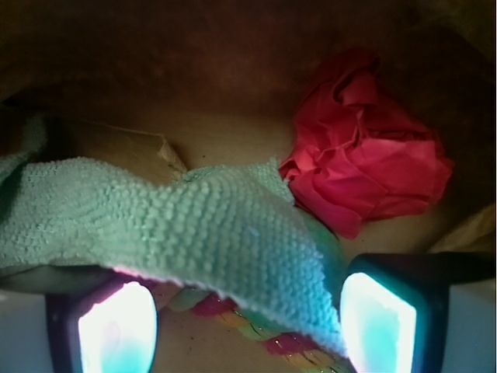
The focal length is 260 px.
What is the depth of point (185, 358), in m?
0.103
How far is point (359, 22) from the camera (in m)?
0.068
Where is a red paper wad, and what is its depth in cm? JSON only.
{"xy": [365, 162], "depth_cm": 6.0}
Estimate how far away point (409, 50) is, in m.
0.071
